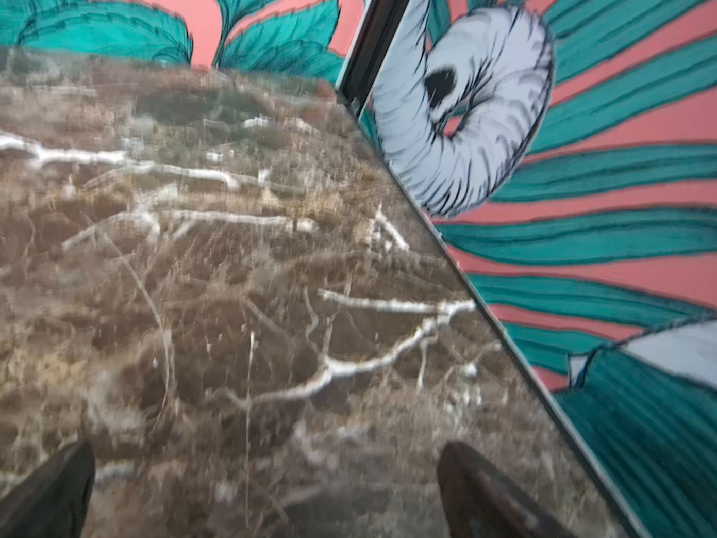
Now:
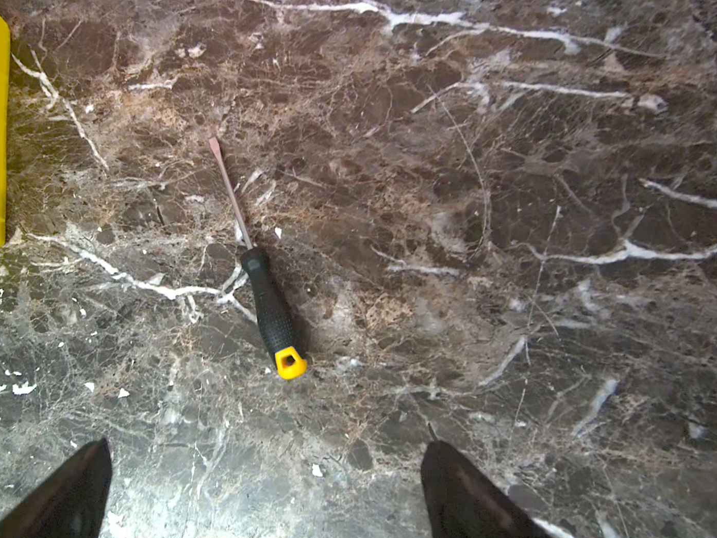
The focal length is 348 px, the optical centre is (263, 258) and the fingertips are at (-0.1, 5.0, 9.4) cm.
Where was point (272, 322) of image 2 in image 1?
out of view
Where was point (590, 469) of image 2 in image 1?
out of view
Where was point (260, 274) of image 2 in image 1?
out of view
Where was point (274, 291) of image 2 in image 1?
out of view
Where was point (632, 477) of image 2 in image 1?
out of view
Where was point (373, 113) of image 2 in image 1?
[3, 250]
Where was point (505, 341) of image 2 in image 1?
out of view
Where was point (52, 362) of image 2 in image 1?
out of view
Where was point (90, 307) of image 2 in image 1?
out of view
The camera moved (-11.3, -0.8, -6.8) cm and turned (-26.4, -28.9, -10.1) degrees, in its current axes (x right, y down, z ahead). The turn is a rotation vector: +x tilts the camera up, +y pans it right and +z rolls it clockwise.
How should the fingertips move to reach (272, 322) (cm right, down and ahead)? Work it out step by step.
In image 1: out of view, so can't triangulate
Depth by eye ≈ 22.8 cm
Right of the camera ≈ 0.6 cm
Down from the camera ≈ 3.9 cm
Offset = (right, down, depth) − fingertips = (0.6, 3.9, 22.8) − (-0.1, 5.0, 9.4) = (0.7, -1.1, 13.4) cm
Between the fingers? no
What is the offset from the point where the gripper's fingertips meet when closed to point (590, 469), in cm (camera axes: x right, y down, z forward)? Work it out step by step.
In image 1: out of view, so can't triangulate
Depth by eye ≈ 20.6 cm
Right of the camera ≈ 19.5 cm
Down from the camera ≈ 11.7 cm
Offset = (right, down, depth) − fingertips = (19.5, 11.7, 20.6) − (-0.1, 5.0, 9.4) = (19.6, 6.7, 11.2) cm
Between the fingers? no
